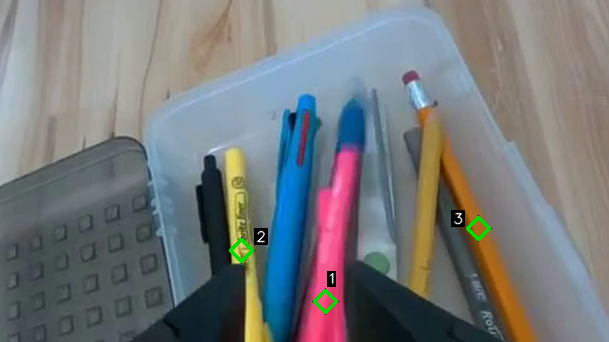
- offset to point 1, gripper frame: 15 mm right; 33 mm down; 46 mm forward
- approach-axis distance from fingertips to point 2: 70 mm
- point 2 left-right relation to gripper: left
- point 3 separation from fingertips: 88 mm
